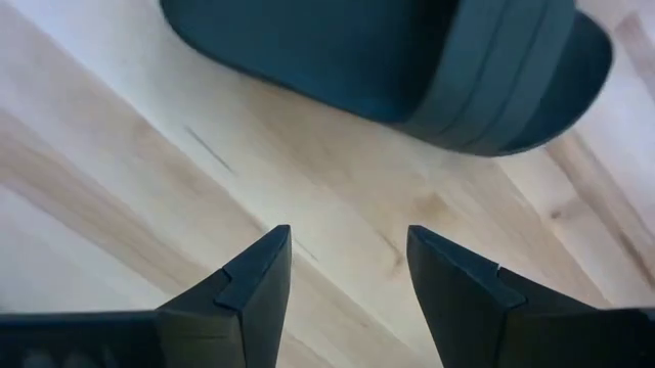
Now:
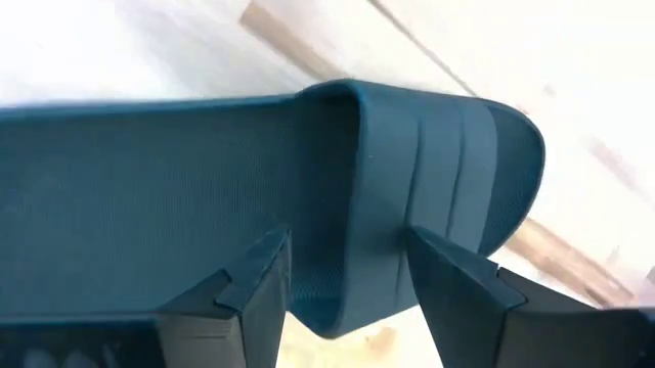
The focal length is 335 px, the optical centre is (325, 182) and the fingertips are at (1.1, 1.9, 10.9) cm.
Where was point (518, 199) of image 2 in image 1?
[577, 91]
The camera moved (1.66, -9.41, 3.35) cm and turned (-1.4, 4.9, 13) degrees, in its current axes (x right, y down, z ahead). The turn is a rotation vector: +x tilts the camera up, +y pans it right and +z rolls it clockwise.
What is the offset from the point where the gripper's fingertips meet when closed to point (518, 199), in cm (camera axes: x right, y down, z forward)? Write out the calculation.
Match in image 1: (577, 91)
Lens distortion: small
With the camera's turn undone = (577, 91) rotated by (1.4, -4.9, -13) degrees = (511, 39)
Shift in y = 39 - 199 = -160 px
Pixels from centre = 39 - 182 = -143 px
Depth = (focal length * move down - pixels from centre * move ahead) / shift = (335 * (-9.41) - (-143) * 3.35) / (-160) = (-3152.35 - (-479.05)) / (-160) = -2673.3 / (-160) = 16.7 cm
Right of the camera = (x - centre x) * depth / focal length = (518 - 325) * 16.7 / 335 = 9.6 cm
Down from the camera = (y - centre y) * depth / focal length = (199 - 182) * 16.7 / 335 = 0.8 cm
From the fingertips = (right, down, depth) - fingertips = (9.6, 0.8, 16.7) - (1.1, 1.9, 10.9) = (8.5, -1.1, 5.8) cm
Would the fingertips close on that exact spot? no
